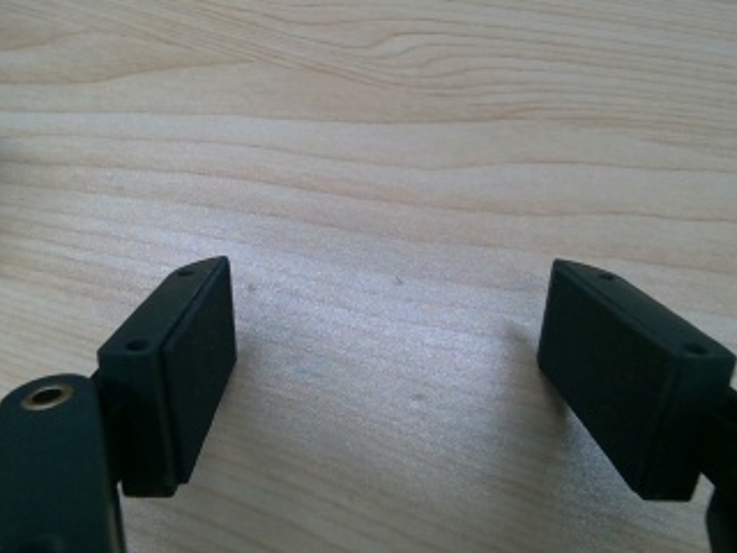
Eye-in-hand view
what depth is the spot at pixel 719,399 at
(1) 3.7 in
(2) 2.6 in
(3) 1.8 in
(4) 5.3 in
(2) 2.6 in
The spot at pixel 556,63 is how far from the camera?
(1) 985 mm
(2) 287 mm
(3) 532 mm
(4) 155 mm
(4) 155 mm
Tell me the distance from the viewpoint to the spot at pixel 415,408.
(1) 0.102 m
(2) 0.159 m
(1) 0.102 m
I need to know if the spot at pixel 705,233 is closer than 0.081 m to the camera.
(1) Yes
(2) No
(2) No
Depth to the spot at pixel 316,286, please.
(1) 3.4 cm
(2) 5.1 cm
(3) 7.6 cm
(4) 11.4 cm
(4) 11.4 cm
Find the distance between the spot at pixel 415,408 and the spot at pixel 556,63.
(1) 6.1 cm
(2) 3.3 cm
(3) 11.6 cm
(3) 11.6 cm
